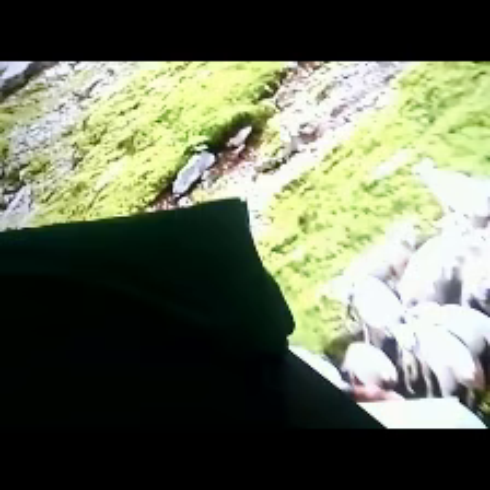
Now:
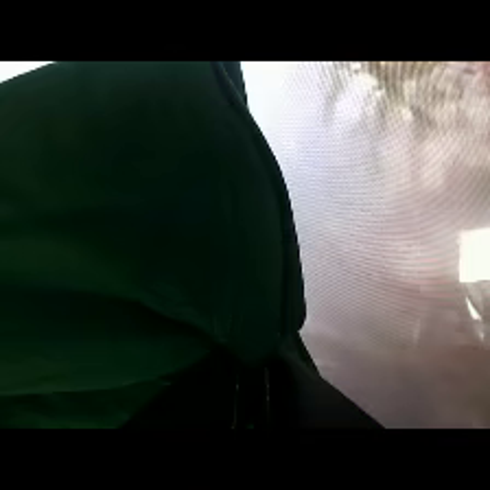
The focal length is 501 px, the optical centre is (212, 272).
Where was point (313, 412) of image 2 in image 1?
on the gripper
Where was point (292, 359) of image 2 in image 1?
on the gripper
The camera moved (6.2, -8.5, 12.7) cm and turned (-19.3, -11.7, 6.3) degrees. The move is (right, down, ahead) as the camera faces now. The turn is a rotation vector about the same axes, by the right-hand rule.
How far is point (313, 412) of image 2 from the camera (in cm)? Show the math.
Match in image 1: it moves with the camera, so can't triangulate
Depth ≈ 10.8 cm
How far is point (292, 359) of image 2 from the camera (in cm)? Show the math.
Match in image 1: it moves with the camera, so can't triangulate
Depth ≈ 13.7 cm
